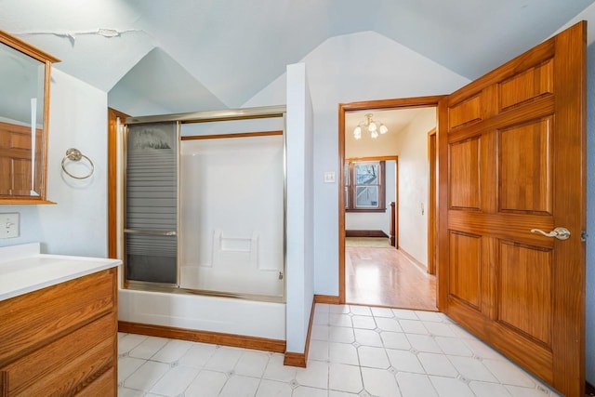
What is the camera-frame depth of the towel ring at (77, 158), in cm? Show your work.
Edge pixels: (60, 164), (94, 164)
Real size across the view ≈ 19.9 cm
Apparent size = 94 - 60 = 34 px
Focal length ≈ 210 px
Distance from the camera = focal length · real size / apparent size = 210 · 19.9 / 34 = 122.9 cm
